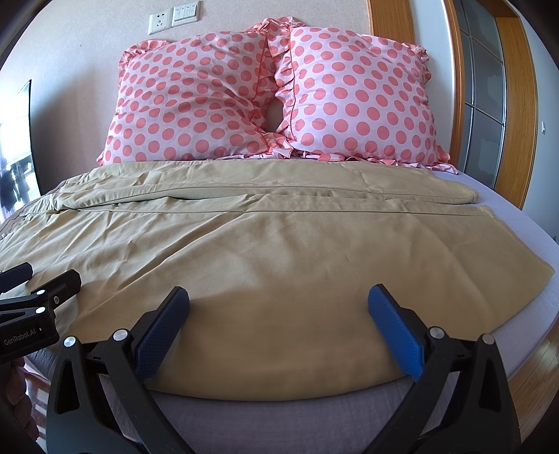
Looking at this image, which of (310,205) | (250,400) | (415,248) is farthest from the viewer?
(310,205)

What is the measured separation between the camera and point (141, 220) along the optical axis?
0.19 meters

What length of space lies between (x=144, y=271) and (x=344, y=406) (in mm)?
139

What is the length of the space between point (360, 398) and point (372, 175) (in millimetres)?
274

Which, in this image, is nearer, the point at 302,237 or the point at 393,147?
the point at 302,237

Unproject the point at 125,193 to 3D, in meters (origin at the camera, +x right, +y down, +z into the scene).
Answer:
(-0.195, -0.043, 0.223)

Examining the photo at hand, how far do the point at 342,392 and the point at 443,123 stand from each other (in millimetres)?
800

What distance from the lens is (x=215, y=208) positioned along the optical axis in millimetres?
201

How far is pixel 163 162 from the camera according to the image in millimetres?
359

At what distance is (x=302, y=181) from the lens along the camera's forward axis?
25.4 cm

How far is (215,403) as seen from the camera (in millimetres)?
65

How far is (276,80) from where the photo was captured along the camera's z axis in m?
0.42

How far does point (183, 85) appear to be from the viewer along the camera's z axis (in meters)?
0.37

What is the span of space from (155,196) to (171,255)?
0.385ft

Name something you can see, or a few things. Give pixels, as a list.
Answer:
- bed (524, 224)

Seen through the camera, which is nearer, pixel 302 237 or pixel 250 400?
pixel 250 400

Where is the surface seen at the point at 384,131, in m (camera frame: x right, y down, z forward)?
(0.202, -0.183, 0.347)

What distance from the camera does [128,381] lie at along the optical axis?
3.8 cm
